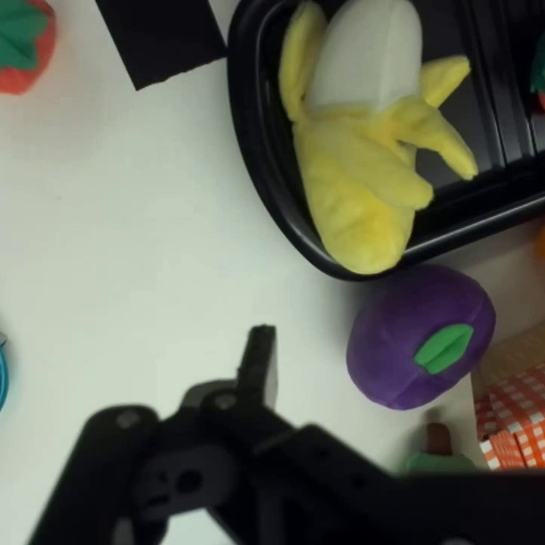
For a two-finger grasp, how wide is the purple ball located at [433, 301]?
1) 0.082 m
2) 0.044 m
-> 1
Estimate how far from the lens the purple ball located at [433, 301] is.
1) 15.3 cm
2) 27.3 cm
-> 2
